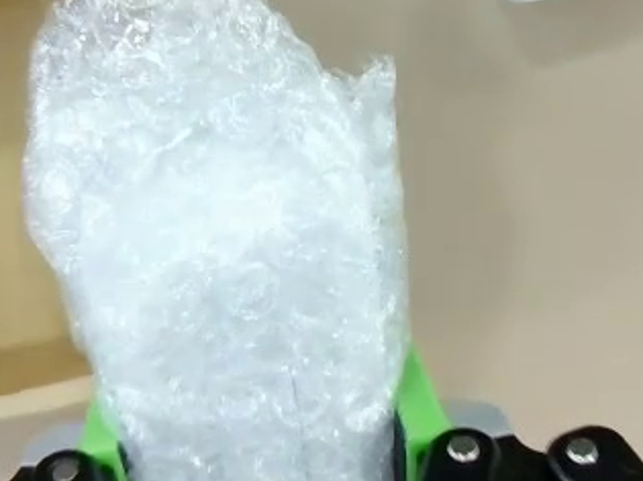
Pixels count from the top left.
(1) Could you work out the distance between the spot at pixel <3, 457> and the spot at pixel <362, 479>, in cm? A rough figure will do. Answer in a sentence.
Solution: I get 48 centimetres.
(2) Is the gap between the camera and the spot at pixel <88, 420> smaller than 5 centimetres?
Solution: no
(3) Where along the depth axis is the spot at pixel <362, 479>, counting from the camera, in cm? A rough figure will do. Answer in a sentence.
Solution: The depth is 13 centimetres.
